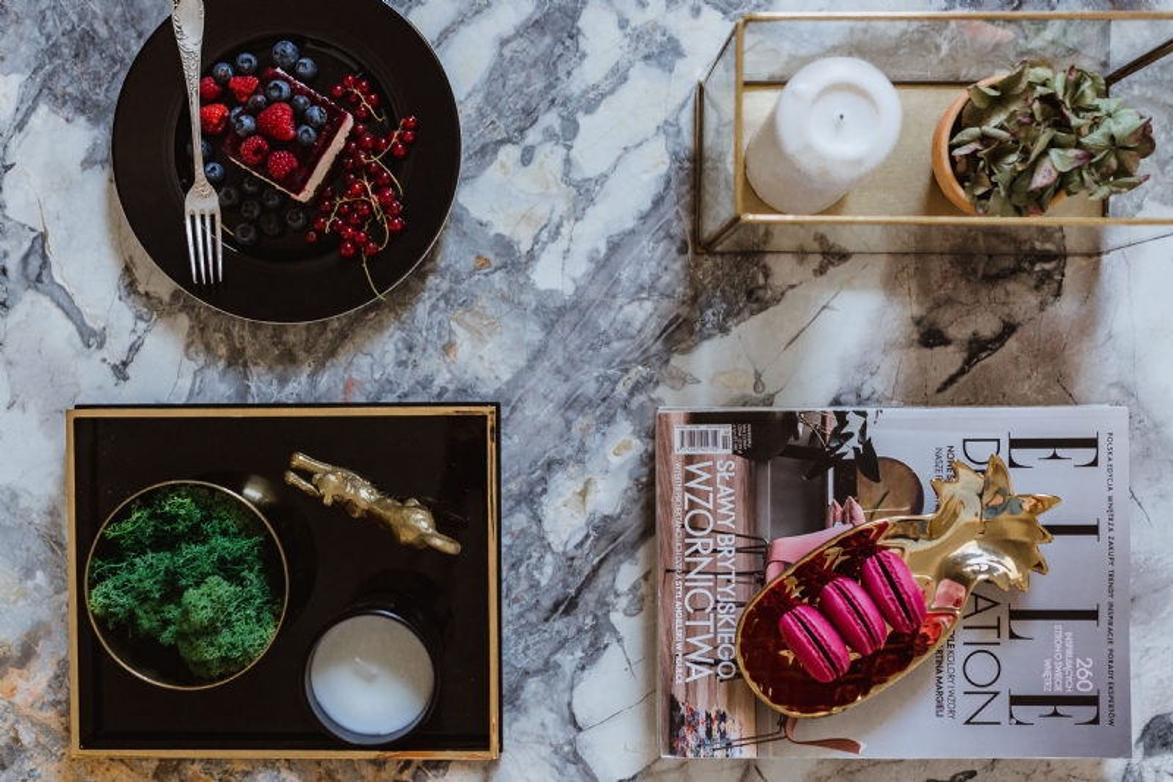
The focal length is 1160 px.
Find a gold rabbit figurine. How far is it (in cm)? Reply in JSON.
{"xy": [370, 503], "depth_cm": 69.6}
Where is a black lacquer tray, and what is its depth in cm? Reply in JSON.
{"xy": [336, 581], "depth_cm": 71.8}
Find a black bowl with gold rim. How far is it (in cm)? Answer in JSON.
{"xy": [273, 568], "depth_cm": 67.5}
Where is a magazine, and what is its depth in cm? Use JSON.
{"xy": [893, 473], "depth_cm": 70.3}
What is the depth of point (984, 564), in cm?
69.1
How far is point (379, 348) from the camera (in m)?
0.730
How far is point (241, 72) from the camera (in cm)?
69.8
